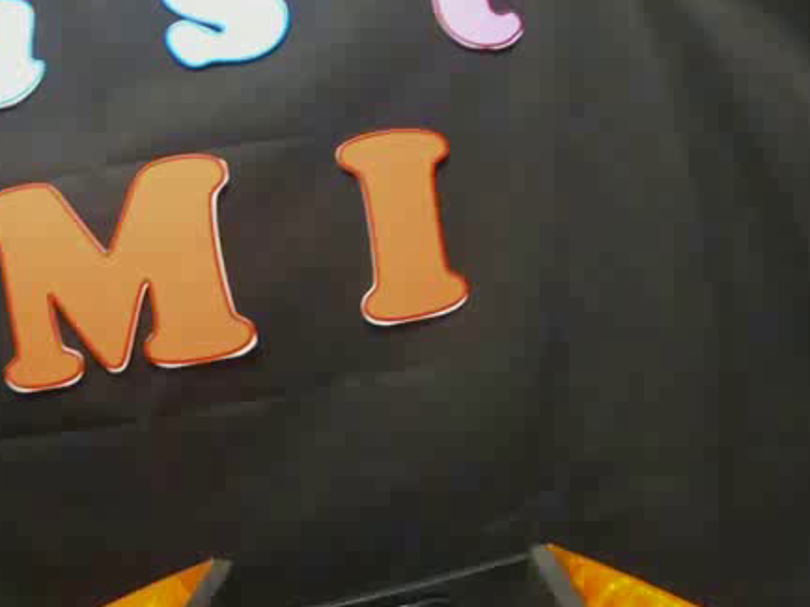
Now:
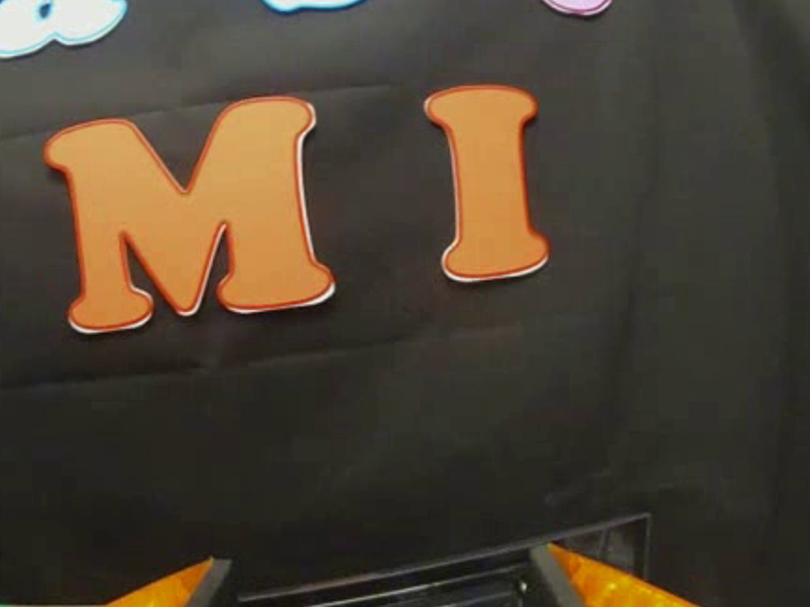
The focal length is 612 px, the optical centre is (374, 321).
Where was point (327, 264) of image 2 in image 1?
[248, 316]
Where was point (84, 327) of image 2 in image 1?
[21, 386]
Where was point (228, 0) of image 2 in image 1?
[142, 58]
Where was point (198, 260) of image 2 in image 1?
[124, 318]
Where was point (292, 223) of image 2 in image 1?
[211, 278]
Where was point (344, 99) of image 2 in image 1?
[257, 152]
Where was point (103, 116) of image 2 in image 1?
[26, 180]
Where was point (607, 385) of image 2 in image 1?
[537, 415]
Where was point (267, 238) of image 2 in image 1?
[189, 294]
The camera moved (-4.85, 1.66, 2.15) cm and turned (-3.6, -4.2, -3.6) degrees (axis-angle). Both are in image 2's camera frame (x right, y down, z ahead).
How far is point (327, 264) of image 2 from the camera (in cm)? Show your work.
Match in image 1: (248, 316)
Lens distortion: too large to triangulate
Estimated depth ≈ 83.8 cm
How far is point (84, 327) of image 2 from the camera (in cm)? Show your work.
Match in image 1: (21, 386)
Lens distortion: too large to triangulate
Estimated depth ≈ 80.5 cm
